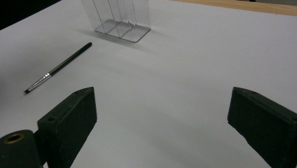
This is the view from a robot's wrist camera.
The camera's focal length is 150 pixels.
* **depth at pixel 278,144 (centimeters):** 6.5
* **distance from camera to the organiser near 120,21 (centimeters):** 27.8
* **measured depth of pixel 51,92 (centimeters):** 24.2
* **pixel 251,83 camera distance (centimeters):** 20.6
* **closest between pixel 277,142 and pixel 132,154:** pixel 277,142
* **measured depth of pixel 97,76 (centimeters):** 25.3
* **lens-to-pixel 260,126 distance (centimeters):** 7.4
